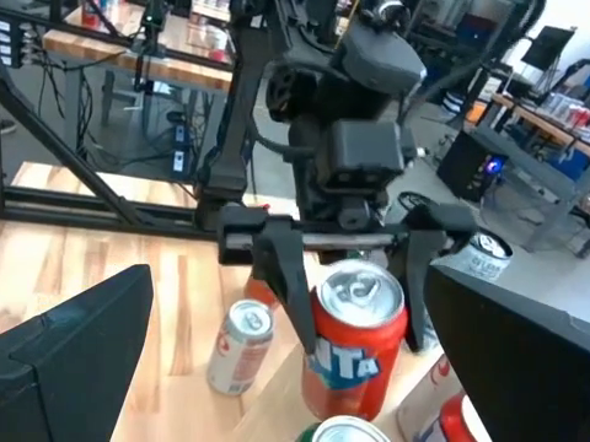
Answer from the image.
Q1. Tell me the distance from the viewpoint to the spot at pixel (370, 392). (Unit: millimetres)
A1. ~267 millimetres

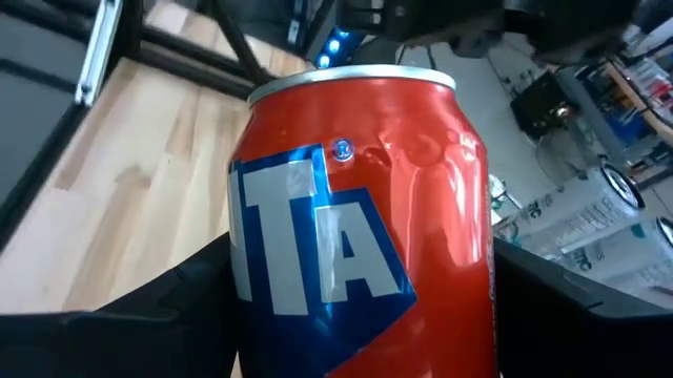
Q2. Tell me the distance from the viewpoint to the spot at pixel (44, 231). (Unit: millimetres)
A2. ~343 millimetres

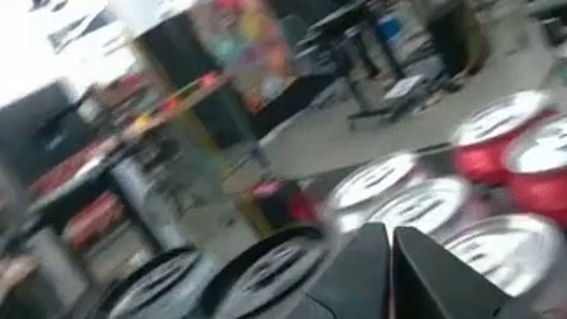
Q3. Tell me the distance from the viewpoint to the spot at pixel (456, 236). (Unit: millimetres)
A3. ~210 millimetres

